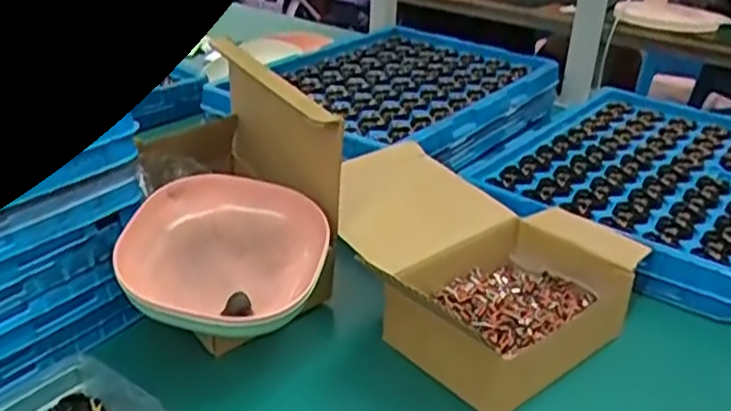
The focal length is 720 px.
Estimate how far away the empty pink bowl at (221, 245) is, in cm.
50.3
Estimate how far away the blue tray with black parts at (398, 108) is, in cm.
88.9
